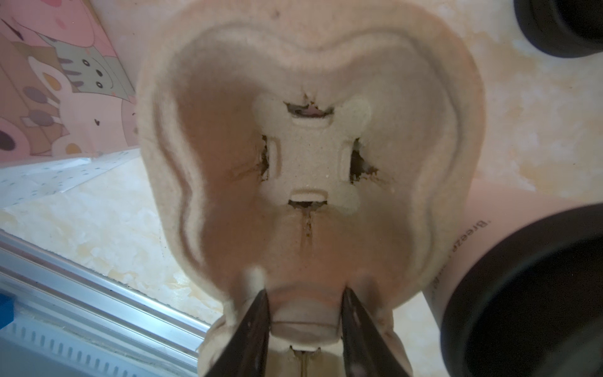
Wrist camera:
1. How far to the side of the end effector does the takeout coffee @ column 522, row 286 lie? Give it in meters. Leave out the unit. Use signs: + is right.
0.066
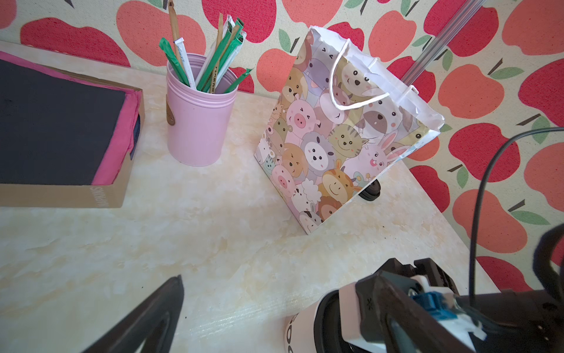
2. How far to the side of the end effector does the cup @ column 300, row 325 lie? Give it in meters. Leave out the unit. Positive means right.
0.031
